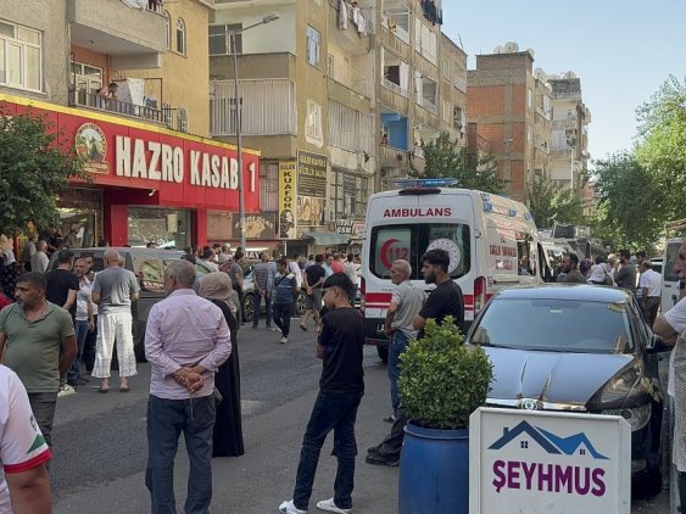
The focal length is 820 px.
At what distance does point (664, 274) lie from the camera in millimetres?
14785

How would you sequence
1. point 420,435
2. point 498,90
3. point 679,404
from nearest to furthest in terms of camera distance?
point 679,404
point 420,435
point 498,90

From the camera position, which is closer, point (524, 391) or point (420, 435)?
point (420, 435)

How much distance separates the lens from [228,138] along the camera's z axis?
3306 cm

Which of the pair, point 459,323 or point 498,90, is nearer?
point 459,323

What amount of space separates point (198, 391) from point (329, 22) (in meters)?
33.0

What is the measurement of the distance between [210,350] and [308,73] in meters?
29.4

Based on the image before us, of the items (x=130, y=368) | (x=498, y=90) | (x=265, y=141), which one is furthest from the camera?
(x=498, y=90)

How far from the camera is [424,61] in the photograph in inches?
1882

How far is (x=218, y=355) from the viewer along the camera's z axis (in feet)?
18.7

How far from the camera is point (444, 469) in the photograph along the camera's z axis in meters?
4.88

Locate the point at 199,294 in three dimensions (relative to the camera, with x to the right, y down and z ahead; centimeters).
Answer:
(-124, 32, 711)

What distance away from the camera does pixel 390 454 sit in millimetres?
7390

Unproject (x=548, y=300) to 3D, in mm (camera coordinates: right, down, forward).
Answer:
(2011, 422, 7897)

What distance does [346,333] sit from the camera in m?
6.02

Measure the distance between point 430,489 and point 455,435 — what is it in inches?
13.8

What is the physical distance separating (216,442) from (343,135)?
101 feet

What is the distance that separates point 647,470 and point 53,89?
57.8 feet

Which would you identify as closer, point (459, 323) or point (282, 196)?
point (459, 323)

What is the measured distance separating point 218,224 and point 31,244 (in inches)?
542

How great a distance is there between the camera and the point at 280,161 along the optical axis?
3261cm

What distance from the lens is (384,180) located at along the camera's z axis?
42.9m

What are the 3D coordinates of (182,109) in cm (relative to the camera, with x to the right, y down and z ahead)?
(-523, -482, 2688)
